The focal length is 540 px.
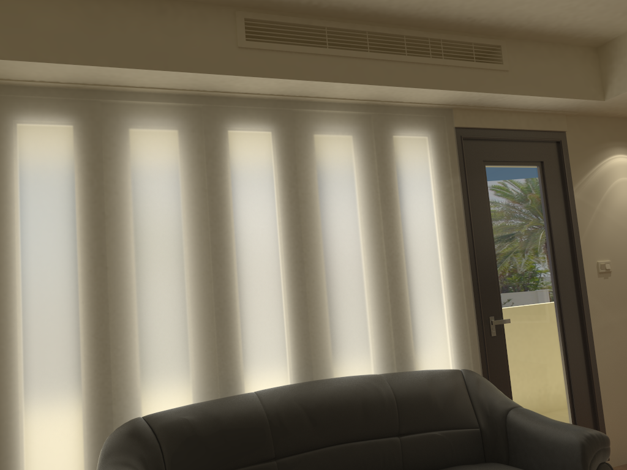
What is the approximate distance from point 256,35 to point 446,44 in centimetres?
129

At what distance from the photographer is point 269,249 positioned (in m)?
3.17

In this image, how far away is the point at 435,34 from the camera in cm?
343

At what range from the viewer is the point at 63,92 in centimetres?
289

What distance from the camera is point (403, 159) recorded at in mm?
3572

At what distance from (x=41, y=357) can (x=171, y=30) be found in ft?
5.89

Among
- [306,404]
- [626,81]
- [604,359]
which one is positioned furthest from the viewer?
[604,359]

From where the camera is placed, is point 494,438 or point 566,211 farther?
point 566,211

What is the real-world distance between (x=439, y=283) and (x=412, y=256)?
26 centimetres

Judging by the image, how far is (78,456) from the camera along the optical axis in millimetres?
2691

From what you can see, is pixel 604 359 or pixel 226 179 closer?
pixel 226 179

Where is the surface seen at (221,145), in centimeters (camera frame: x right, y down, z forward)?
(-54, -52, 315)

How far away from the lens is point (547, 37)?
12.1 feet

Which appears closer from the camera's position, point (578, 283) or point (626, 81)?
point (626, 81)

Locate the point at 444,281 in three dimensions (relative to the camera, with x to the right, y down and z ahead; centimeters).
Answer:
(86, 31, 356)

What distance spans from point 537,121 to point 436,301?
161 cm

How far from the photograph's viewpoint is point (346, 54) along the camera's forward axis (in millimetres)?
3188

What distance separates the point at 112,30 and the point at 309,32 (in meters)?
1.07

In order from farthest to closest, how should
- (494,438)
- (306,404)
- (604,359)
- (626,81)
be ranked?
(604,359), (626,81), (494,438), (306,404)

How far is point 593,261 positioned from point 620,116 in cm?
122

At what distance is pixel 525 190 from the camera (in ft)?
13.1

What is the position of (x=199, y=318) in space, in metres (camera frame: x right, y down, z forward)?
(-0.62, 0.46, 2.98)

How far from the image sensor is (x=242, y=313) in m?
3.07
